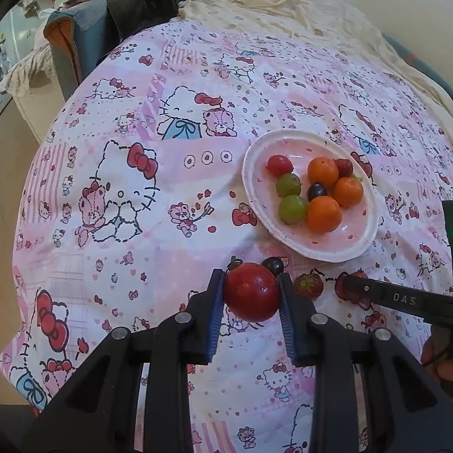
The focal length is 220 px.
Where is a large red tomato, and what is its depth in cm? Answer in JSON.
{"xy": [251, 292], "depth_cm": 10.2}
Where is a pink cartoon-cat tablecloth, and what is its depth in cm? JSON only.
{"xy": [116, 216], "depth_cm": 19.8}
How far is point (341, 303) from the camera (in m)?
0.215
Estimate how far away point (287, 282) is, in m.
0.107
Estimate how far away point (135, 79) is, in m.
0.251
